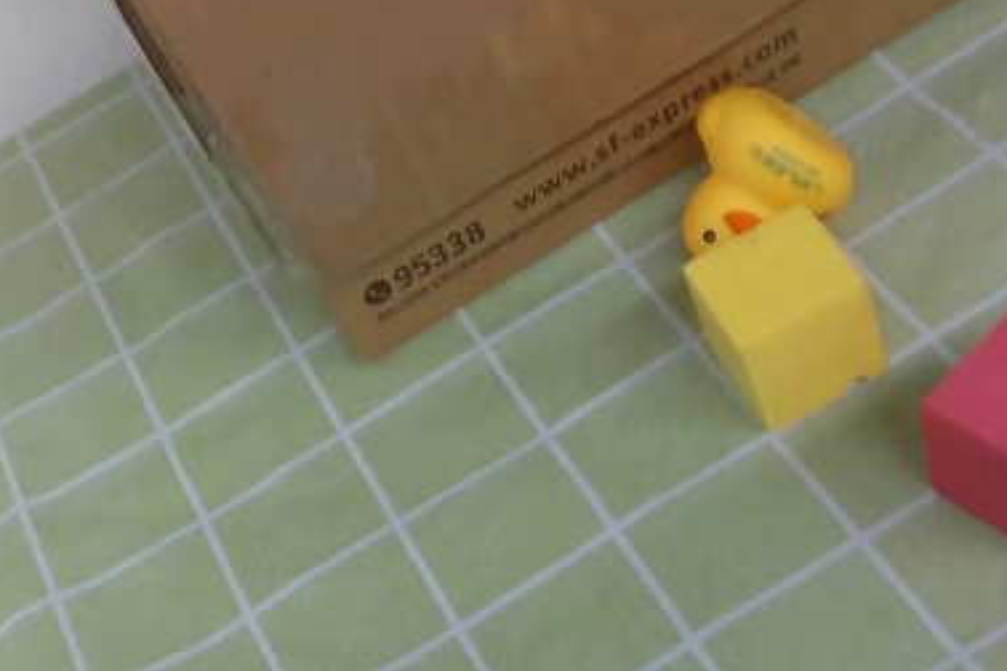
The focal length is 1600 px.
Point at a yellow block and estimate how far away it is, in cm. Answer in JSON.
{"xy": [779, 294], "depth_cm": 41.7}
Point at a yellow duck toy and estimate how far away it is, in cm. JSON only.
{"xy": [773, 161], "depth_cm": 44.0}
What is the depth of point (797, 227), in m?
0.425
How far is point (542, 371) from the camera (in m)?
0.477
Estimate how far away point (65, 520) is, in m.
0.505
